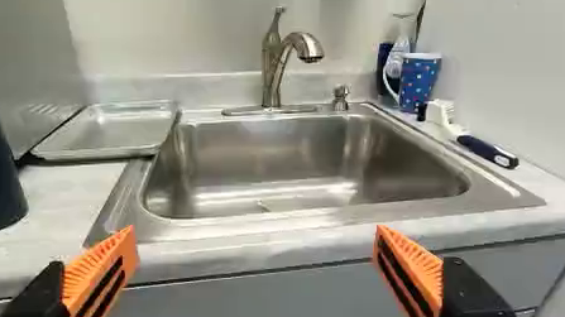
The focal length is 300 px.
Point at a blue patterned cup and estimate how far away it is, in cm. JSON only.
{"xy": [422, 66], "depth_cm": 74.7}
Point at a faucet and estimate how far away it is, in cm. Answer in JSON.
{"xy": [305, 43], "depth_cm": 56.8}
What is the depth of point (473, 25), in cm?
65.2
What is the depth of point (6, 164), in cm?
37.8
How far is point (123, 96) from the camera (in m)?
0.83
